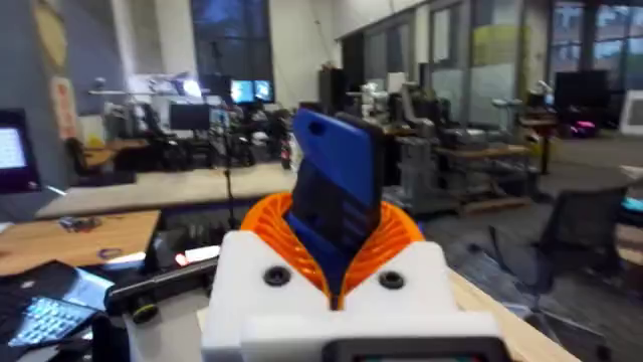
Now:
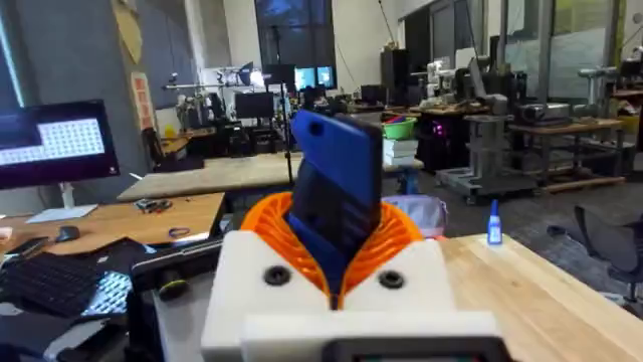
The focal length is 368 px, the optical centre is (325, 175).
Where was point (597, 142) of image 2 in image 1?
[508, 165]
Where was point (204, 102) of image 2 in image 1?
[134, 111]
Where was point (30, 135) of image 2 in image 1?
out of view
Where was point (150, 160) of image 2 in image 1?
[72, 173]
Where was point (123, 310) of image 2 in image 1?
[57, 337]
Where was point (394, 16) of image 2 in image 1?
[331, 36]
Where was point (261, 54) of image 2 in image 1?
[197, 64]
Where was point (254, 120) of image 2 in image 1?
[189, 132]
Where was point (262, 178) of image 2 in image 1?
[200, 195]
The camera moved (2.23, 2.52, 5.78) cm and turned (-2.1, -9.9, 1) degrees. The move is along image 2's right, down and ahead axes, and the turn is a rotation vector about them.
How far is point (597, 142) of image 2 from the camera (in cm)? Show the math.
In image 1: (508, 165)
Lens distortion: small
With the camera's turn undone = (508, 165) rotated by (2.1, 9.9, -1) degrees = (596, 145)
Shift in y = 145 − 142 = 3 px, too small to triangulate
Depth by eye ≈ 379.7 cm
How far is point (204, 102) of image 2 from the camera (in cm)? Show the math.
In image 1: (134, 111)
Lens distortion: small
With the camera's turn undone = (134, 111) rotated by (2.1, 9.9, -1) degrees = (207, 105)
Shift in x = 207 − 204 = 3 px, too small to triangulate
Depth by eye ≈ 481.3 cm
